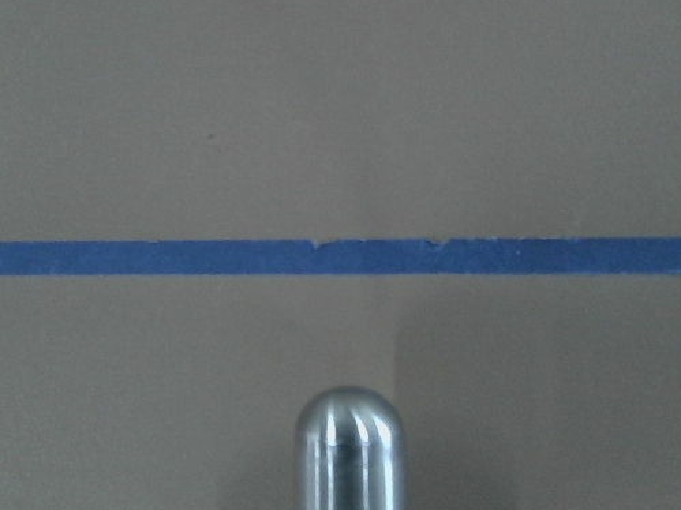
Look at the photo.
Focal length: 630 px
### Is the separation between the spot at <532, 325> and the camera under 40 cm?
yes

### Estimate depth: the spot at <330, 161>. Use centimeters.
17.6 cm

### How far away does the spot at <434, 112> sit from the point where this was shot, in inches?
6.9 in

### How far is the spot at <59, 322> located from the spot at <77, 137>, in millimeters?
54 mm

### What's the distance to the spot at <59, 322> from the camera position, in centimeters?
17.9 cm

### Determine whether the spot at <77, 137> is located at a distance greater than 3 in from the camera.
yes

